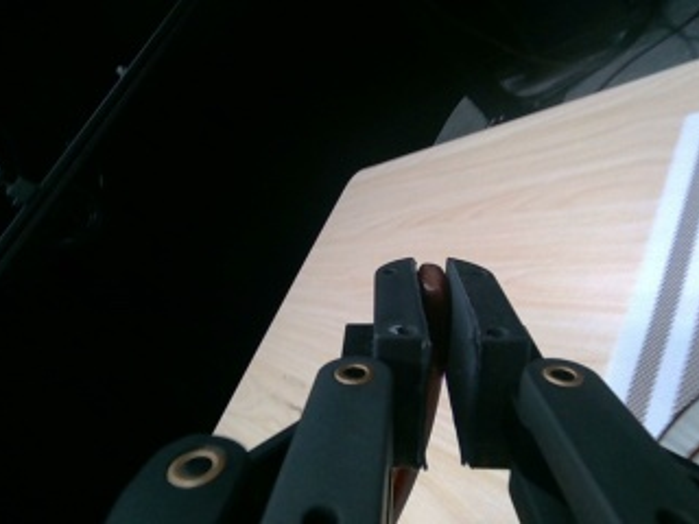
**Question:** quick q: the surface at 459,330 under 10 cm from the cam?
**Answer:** Yes

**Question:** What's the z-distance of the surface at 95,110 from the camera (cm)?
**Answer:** 105.0 cm

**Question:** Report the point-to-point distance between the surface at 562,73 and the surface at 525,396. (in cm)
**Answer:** 173.2 cm

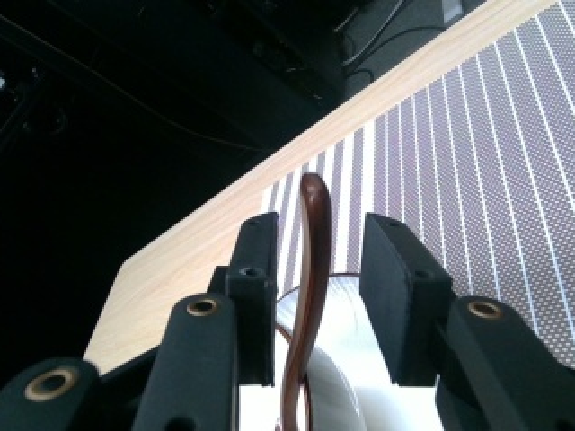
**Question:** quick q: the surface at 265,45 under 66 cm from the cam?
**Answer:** No

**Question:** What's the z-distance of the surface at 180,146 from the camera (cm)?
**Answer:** 156.1 cm

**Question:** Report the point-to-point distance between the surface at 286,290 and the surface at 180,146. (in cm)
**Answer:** 136.2 cm

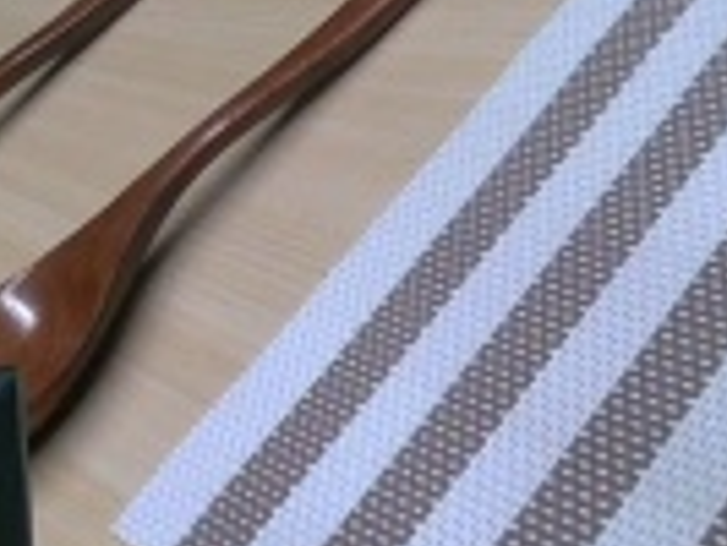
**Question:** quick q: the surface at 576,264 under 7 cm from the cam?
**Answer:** No

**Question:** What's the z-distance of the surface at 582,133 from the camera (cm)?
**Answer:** 19.5 cm

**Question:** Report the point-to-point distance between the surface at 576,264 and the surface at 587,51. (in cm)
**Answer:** 5.1 cm

